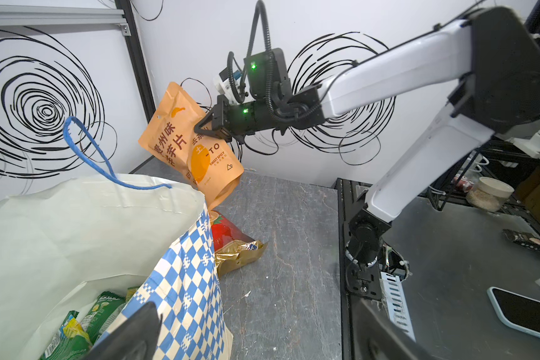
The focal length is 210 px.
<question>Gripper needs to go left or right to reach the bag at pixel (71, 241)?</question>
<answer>left</answer>
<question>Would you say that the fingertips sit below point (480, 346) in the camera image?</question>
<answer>no</answer>
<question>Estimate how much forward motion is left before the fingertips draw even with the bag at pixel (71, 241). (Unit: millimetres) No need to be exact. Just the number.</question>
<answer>190</answer>
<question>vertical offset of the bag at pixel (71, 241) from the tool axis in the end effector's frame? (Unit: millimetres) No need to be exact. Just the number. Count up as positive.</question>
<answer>-115</answer>
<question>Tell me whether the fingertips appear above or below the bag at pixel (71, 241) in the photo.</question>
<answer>below</answer>
